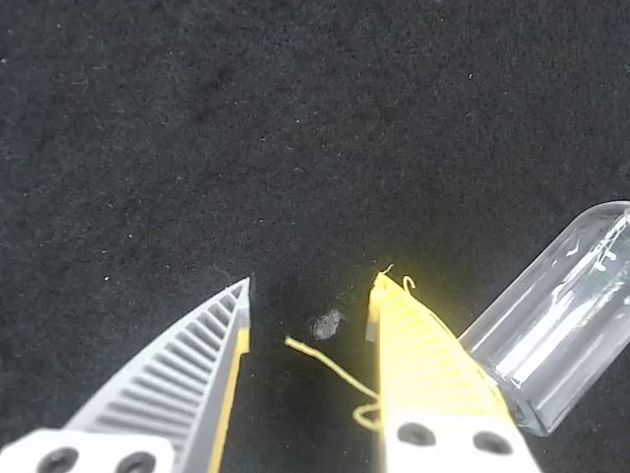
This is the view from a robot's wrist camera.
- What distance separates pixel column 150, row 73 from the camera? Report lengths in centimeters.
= 14.6
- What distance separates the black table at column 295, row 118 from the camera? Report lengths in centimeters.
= 15.8
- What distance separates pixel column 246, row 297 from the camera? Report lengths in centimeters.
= 12.1
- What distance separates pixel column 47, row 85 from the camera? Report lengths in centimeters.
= 13.9
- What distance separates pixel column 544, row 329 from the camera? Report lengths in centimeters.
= 14.9
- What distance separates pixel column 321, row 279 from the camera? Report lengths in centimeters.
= 16.1
